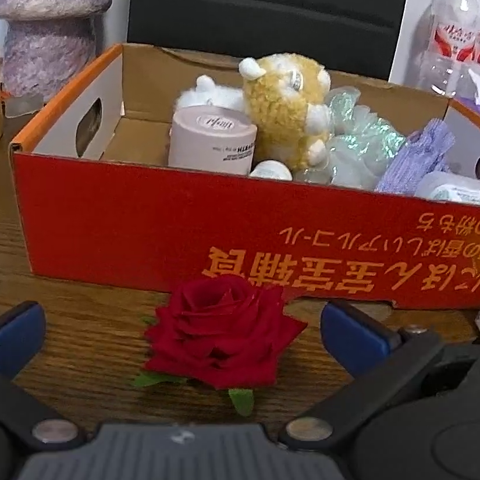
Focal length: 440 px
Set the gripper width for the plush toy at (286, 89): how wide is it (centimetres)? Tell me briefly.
Width-wise, the plush toy at (286, 89) comes in at 5.0 centimetres.
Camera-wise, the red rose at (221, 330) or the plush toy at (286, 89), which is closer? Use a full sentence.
Of the plush toy at (286, 89) and the red rose at (221, 330), the one nearer the lens is the red rose.
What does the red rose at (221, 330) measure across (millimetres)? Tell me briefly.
Edge to edge, the red rose at (221, 330) spans 52 millimetres.
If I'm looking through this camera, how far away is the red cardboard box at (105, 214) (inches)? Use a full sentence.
The red cardboard box at (105, 214) has a depth from the camera of 7.2 inches.
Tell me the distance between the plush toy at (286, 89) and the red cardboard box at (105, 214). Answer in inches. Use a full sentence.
The distance of the plush toy at (286, 89) from the red cardboard box at (105, 214) is about 5.3 inches.
